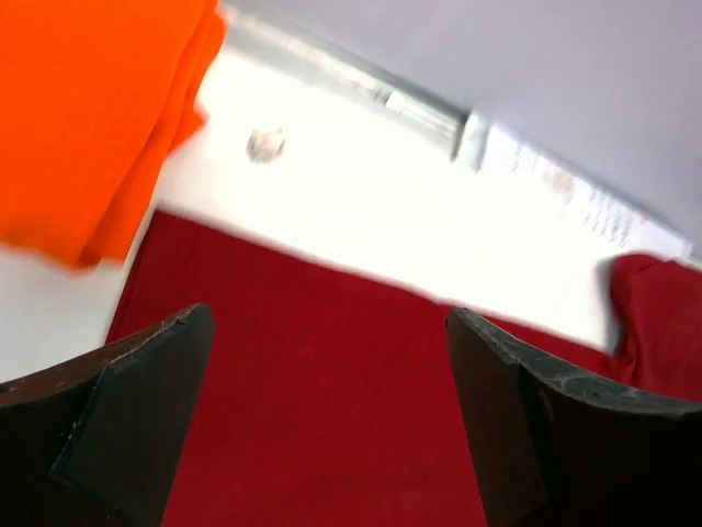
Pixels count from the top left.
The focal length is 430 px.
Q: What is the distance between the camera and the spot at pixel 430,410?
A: From the lens, the spot at pixel 430,410 is about 30.0cm away.
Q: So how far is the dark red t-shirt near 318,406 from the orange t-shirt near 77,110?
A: The dark red t-shirt near 318,406 and the orange t-shirt near 77,110 sit about 21.0cm from each other.
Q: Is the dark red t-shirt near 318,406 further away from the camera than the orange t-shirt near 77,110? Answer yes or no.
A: yes
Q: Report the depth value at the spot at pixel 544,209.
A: The spot at pixel 544,209 sits 38.3cm from the camera.
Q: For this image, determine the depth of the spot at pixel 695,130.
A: The camera sees the spot at pixel 695,130 at a depth of 32.0cm.
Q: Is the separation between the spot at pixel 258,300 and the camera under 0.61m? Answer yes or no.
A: yes
